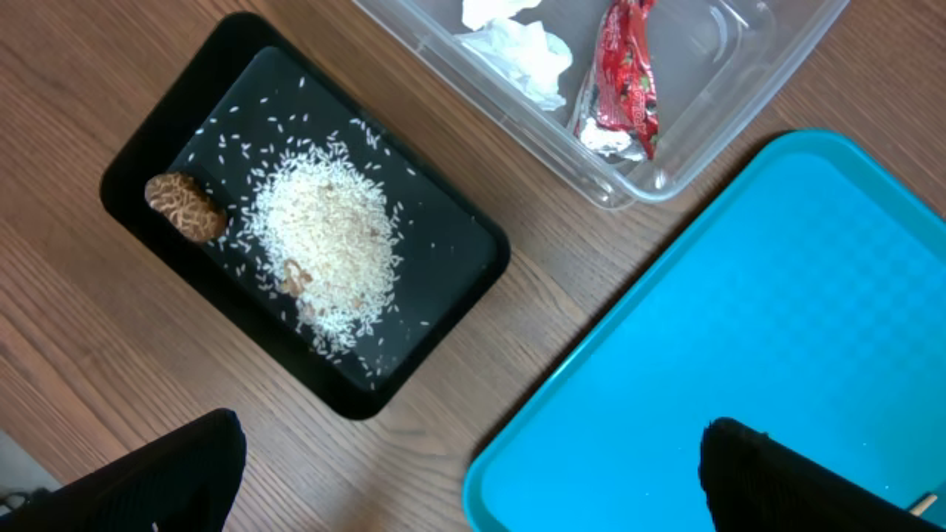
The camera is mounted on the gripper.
### State whether the teal tray at <773, 330> appears left or right of the gripper.
right

### How far is it, along the gripper's heading, from the fingertips to the teal tray at <773, 330>? [inches]
9.7 inches

